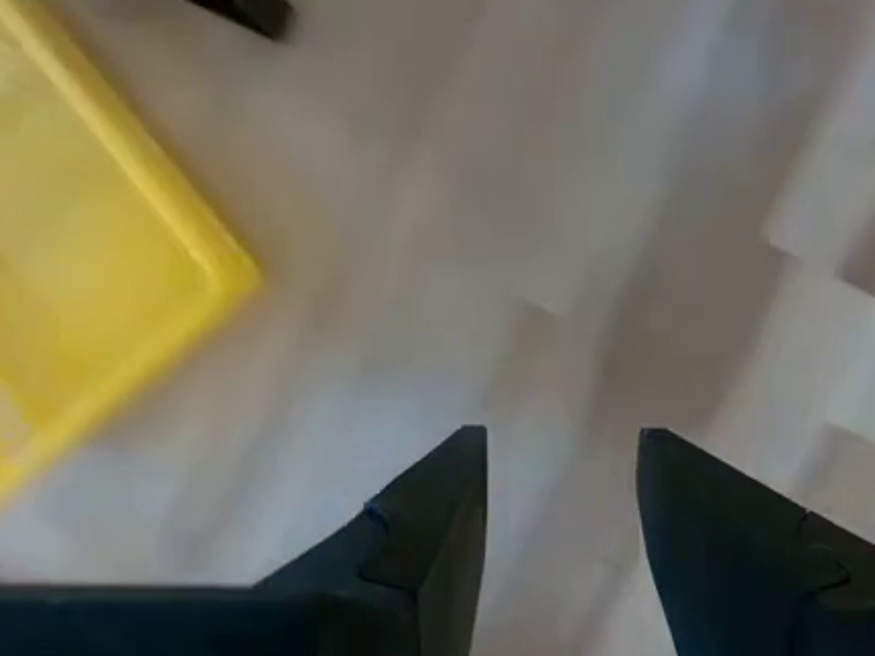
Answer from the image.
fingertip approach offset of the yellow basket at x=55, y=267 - 11 cm
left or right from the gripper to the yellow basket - left
